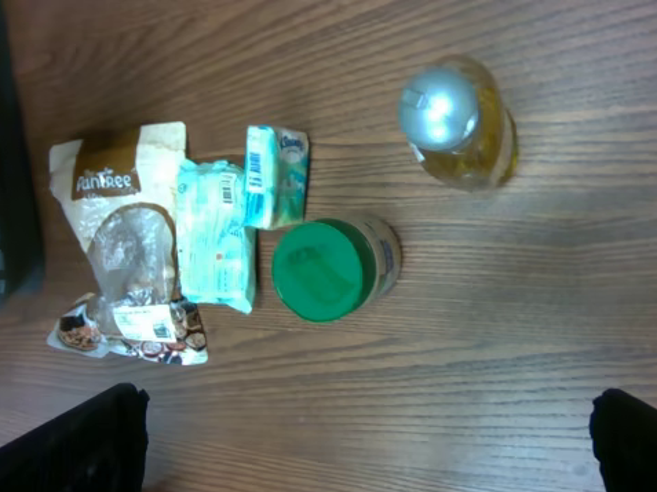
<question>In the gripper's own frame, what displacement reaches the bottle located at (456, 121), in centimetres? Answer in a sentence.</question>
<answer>The hand-frame displacement from the fingertips to the bottle located at (456, 121) is 2.8 centimeters to the right, 4.4 centimeters up and 10.1 centimeters forward.</answer>
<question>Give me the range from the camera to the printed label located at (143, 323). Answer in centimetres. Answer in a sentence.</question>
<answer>Looking through the camera, the printed label located at (143, 323) is about 40.7 centimeters away.</answer>
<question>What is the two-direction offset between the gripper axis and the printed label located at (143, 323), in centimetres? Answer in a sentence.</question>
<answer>The alignment correction needed for the printed label located at (143, 323) in the tool frame is 21.9 centimeters to the left and 16.3 centimeters down.</answer>
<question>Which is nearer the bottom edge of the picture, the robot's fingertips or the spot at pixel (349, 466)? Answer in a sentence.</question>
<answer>The spot at pixel (349, 466) is closer to the bottom edge than the robot's fingertips.</answer>
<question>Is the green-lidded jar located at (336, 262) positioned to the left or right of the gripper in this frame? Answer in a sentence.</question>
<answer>The green-lidded jar located at (336, 262) lies to the gripper's left.</answer>
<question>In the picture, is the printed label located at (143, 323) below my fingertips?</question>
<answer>No.</answer>
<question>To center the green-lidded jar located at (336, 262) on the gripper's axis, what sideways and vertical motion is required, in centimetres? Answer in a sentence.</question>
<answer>In the tool frame, pointing the fingers straight at the green-lidded jar located at (336, 262) calls for a shift of 2.8 centimeters to the left and 5.4 centimeters down.</answer>
